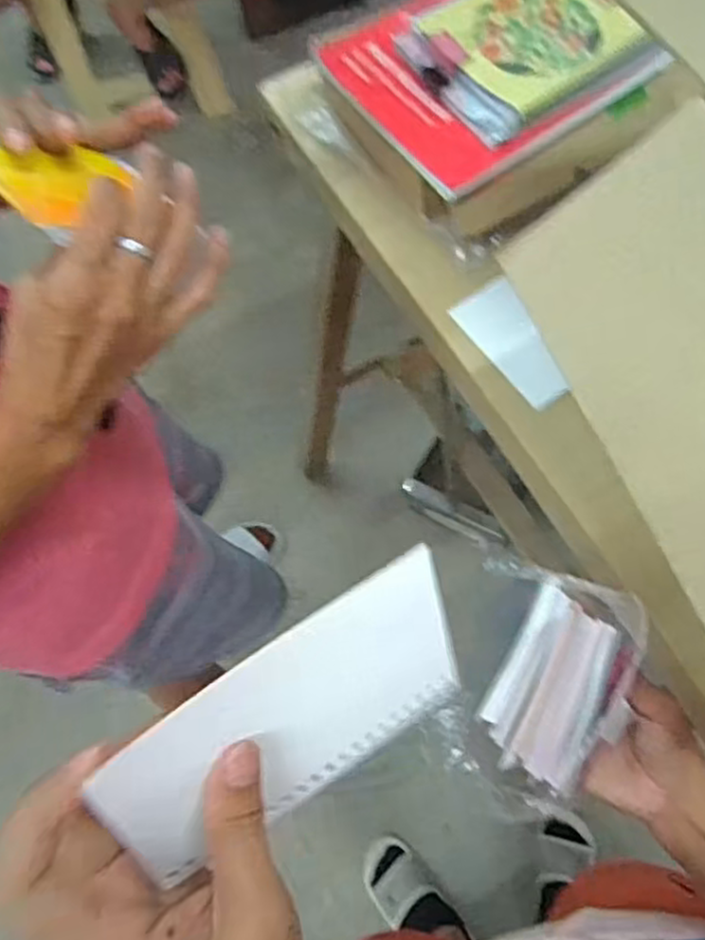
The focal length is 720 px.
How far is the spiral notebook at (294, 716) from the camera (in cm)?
25.7
